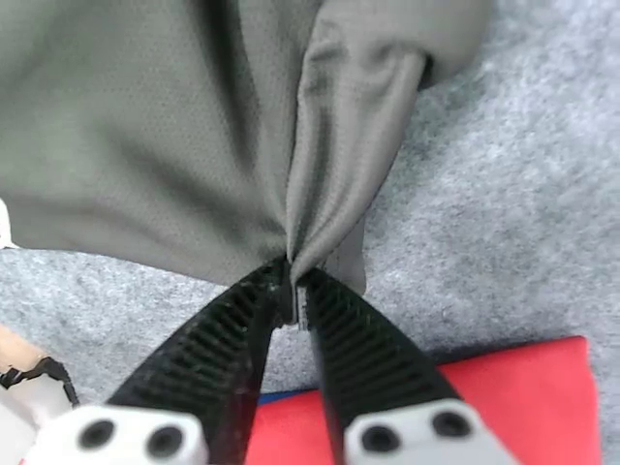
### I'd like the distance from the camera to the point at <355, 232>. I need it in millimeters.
141 millimeters.

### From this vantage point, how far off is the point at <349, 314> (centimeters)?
About 11.0 centimeters.

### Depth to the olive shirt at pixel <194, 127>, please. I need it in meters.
0.128 meters.

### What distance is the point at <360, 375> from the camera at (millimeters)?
The depth is 91 millimeters.

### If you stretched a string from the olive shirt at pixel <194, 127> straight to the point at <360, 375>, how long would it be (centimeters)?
About 8.3 centimeters, straight-line.

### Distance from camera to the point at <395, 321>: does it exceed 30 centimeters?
No.

